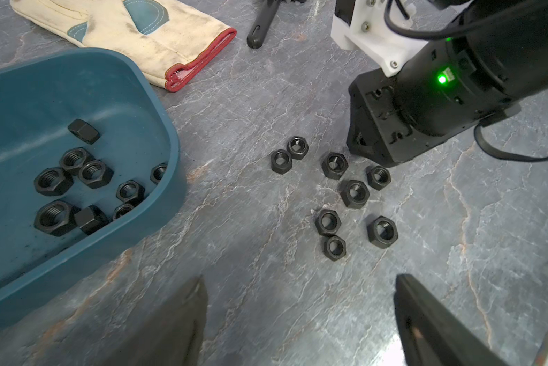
* **fingertips → the teal storage box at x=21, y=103:** 27.4cm
* **the glove alignment move from the tool axis:** left: 22.4cm; up: 9.9cm
* **gripper approach offset of the glove:** 27.0cm
